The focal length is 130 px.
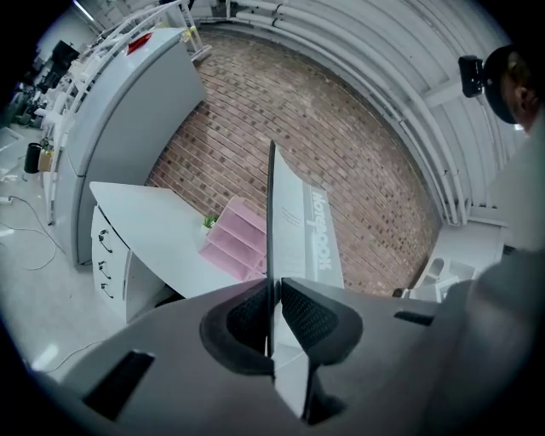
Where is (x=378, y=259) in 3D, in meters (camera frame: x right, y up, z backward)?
(1.052, -0.430, -1.033)

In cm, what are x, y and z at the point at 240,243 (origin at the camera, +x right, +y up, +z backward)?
(-13.2, -11.4, -51.1)

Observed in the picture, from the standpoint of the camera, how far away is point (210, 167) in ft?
2.668

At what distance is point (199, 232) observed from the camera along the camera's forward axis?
0.630 meters

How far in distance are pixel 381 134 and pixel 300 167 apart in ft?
3.157

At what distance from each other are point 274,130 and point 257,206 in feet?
1.836

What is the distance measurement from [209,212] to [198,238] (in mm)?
308

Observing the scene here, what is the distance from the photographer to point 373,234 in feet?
3.245

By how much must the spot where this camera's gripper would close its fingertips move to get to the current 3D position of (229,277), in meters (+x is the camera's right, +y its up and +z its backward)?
(-0.190, -0.203, -0.386)

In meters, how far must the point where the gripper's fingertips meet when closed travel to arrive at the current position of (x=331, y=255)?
0.085

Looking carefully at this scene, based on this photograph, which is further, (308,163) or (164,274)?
(308,163)

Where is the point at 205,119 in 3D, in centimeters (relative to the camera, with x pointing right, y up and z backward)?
(-50.0, 72.0, -75.8)

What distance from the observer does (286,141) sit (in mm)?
835

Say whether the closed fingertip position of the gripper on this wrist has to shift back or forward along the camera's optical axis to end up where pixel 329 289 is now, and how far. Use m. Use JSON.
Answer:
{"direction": "back", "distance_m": 0.031}

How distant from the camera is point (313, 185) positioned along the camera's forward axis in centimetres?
89.0

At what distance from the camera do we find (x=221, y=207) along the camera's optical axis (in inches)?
33.66

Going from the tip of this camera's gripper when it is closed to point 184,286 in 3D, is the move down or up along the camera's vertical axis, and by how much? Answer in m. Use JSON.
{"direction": "down", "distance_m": 0.162}

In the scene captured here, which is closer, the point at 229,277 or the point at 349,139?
the point at 229,277

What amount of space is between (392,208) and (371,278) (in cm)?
74.6

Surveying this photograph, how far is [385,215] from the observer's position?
97.9 cm

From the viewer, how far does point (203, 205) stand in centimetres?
84.3

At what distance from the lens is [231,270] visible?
0.519 m

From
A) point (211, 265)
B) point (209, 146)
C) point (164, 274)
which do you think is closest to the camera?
point (164, 274)

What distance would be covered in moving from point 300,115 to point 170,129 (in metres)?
0.933

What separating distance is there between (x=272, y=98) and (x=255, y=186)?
28.07 inches

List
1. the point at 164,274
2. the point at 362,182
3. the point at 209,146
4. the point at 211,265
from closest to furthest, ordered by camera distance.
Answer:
the point at 164,274
the point at 211,265
the point at 209,146
the point at 362,182

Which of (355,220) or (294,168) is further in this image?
(355,220)
